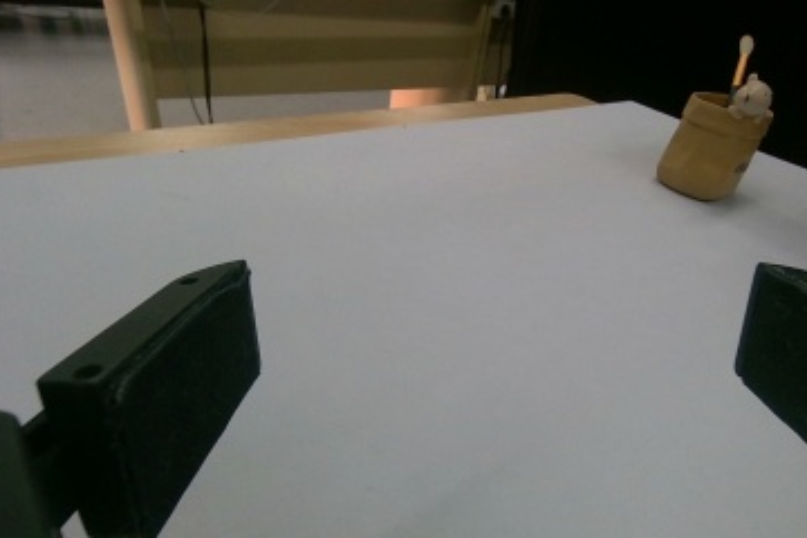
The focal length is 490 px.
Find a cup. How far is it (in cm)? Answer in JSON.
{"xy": [709, 146], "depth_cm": 41.1}
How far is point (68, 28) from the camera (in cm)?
288.7
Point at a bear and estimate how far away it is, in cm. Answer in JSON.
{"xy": [752, 97], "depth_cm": 37.7}
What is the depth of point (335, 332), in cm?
22.8
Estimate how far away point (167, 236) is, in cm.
26.9
